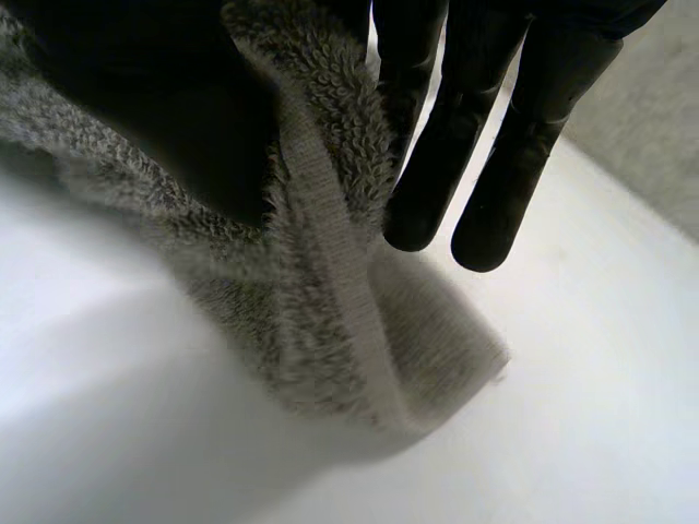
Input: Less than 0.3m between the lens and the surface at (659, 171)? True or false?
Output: false
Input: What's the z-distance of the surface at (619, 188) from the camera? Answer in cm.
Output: around 55.8cm
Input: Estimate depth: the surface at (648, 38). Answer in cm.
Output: around 51.9cm
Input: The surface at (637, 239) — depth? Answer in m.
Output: around 0.444m
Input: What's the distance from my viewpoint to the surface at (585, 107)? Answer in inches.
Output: around 22.9in
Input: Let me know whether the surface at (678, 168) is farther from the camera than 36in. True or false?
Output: false
